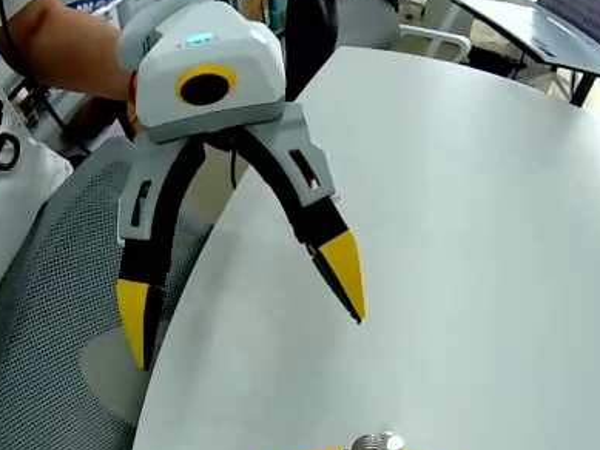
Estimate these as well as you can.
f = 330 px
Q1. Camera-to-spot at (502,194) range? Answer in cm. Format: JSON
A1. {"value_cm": 33.2}

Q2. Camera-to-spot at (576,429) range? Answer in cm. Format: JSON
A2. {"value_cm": 17.1}

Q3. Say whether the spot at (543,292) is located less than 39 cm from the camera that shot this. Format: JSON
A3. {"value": true}

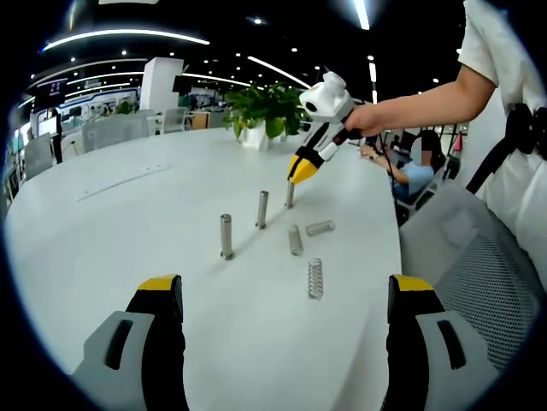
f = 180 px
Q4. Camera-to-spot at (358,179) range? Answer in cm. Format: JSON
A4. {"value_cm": 61.0}

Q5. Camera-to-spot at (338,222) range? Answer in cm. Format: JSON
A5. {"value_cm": 32.5}

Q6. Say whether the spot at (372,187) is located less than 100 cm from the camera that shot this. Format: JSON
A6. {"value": true}

